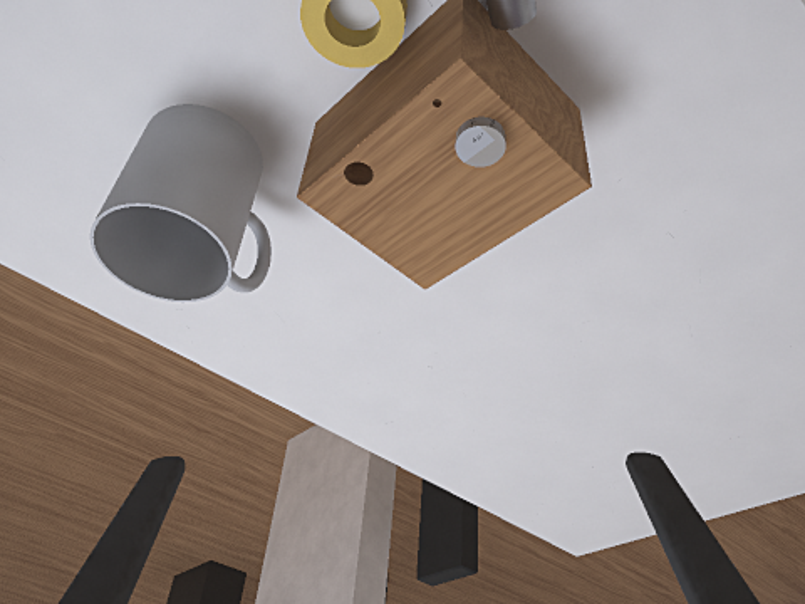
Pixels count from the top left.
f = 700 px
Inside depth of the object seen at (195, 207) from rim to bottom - 0.096 m
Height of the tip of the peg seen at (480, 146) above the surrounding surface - 0.008 m
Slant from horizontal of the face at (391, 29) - 0 degrees
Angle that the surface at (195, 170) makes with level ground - 89 degrees
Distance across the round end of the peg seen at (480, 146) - 0.027 m
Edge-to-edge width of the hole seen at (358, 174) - 0.017 m
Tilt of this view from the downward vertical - 49 degrees
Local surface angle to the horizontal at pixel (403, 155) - 0 degrees
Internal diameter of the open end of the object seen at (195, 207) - 0.083 m
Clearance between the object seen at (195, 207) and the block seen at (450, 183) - 0.047 m
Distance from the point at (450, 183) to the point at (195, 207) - 0.151 m
